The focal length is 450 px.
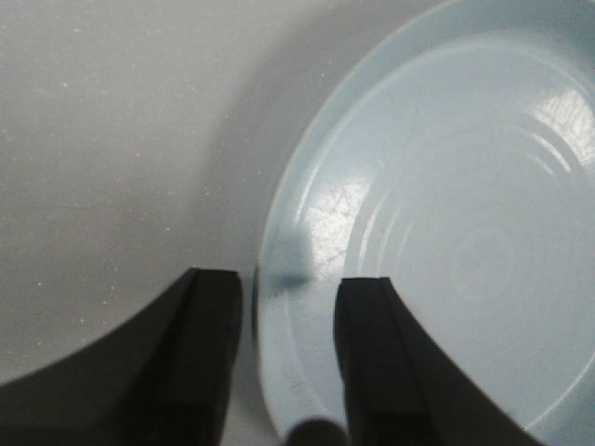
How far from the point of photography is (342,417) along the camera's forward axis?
0.159 meters

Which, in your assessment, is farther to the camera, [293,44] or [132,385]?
[293,44]

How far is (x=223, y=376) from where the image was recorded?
8.4 cm

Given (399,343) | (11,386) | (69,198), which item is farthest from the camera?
(69,198)

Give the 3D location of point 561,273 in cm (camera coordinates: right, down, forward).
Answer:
(10.6, 2.9, 18.6)

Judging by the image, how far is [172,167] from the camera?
0.133 m

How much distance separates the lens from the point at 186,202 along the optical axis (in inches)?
5.33

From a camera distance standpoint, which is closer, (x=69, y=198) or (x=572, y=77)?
(x=69, y=198)

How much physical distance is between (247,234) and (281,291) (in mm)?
21

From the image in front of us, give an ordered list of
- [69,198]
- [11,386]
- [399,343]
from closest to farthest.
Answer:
[11,386], [399,343], [69,198]

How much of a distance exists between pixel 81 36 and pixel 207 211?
0.057 metres

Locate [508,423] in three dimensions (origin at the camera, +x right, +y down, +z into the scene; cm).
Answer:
(3.1, 3.3, 6.9)

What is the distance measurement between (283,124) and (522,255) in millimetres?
108

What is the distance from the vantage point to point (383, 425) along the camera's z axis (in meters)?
0.071

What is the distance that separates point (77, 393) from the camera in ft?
0.217

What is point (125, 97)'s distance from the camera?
0.126 m

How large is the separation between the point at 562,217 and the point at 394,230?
0.079 meters

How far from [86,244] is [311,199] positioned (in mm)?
66

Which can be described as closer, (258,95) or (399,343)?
(399,343)

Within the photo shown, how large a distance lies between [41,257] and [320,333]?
86 millimetres

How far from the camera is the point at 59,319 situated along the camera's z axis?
0.423ft

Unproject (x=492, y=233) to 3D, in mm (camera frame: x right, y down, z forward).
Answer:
(72, 12, 170)

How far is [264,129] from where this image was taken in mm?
140
